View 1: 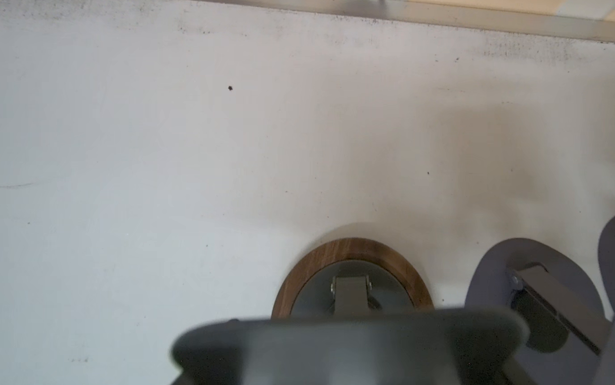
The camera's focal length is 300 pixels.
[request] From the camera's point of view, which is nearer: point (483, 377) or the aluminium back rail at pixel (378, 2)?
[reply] point (483, 377)
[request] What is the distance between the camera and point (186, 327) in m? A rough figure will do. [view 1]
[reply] 0.20
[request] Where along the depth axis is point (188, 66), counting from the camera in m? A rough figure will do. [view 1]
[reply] 0.23
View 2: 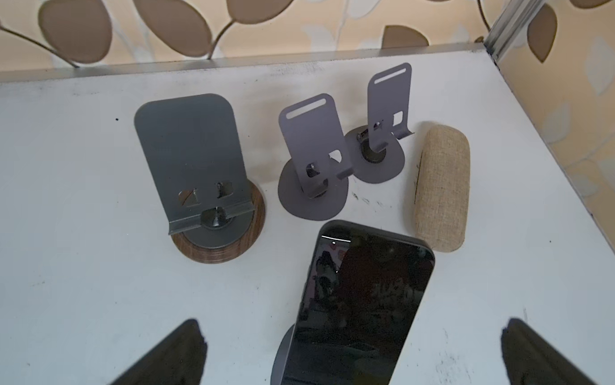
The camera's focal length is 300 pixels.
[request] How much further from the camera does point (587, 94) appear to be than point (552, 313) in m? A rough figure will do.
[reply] 0.08
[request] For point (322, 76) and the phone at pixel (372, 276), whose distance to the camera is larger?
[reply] point (322, 76)
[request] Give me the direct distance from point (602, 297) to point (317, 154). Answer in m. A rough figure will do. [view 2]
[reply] 0.38
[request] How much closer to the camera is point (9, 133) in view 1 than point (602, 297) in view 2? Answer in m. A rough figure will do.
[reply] 0.10
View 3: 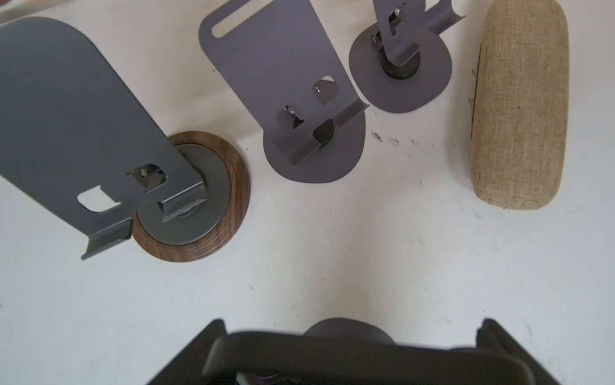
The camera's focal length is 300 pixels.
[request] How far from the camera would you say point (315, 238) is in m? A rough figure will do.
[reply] 0.24
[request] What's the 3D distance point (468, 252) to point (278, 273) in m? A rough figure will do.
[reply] 0.14
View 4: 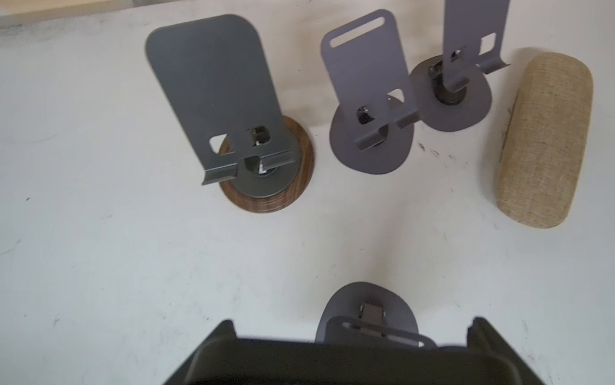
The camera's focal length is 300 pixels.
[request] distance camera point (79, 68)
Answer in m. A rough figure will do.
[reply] 0.37
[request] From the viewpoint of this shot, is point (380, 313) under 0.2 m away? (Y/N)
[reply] N.
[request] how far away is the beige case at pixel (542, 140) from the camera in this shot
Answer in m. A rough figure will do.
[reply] 0.23
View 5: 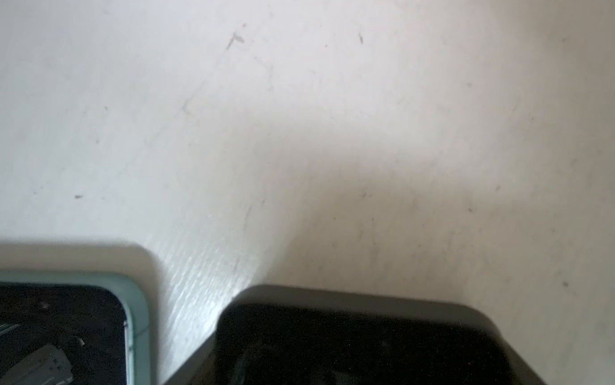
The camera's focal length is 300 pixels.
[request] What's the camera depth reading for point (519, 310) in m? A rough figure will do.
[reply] 0.09
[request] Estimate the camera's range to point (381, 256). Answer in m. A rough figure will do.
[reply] 0.10
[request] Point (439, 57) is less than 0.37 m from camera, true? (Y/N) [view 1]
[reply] Y.
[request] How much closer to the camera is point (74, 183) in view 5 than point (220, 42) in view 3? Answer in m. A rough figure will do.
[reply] 0.04
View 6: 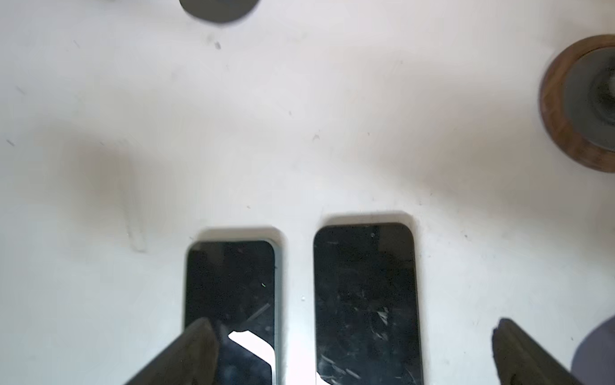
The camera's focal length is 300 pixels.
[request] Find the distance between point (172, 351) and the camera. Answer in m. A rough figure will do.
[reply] 0.09
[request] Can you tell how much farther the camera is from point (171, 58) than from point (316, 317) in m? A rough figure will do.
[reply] 0.05
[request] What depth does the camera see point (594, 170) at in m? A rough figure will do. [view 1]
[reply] 0.18
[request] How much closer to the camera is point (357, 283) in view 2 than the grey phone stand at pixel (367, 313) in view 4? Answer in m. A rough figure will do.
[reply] 0.06
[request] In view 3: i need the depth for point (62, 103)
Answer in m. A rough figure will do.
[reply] 0.15
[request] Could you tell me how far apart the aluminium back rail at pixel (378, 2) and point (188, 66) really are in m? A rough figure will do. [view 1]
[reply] 0.16
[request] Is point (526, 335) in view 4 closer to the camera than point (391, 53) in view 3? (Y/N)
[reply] N.
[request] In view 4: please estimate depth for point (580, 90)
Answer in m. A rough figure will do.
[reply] 0.23
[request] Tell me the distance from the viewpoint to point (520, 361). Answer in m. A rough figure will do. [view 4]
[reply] 0.08
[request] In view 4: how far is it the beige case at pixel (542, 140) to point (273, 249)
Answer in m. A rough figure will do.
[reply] 0.25
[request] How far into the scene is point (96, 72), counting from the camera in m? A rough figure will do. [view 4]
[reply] 0.37
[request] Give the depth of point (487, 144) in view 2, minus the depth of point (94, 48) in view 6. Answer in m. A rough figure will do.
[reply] 0.12
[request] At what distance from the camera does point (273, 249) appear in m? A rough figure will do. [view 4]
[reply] 0.29
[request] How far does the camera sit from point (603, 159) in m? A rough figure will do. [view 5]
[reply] 0.08
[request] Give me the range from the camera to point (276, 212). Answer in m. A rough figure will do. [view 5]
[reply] 0.10
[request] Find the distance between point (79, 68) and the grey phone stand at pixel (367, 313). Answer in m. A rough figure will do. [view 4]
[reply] 0.40
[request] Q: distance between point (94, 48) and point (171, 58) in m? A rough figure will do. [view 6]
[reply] 0.08
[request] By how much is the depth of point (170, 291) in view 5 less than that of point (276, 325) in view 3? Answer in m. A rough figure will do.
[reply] 0.12
